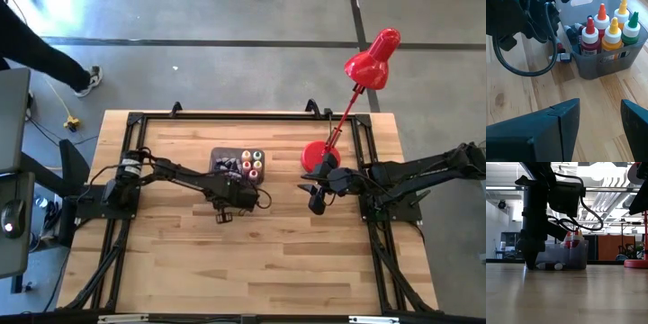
- fingertips → the food coloring at 608,29: 159 mm
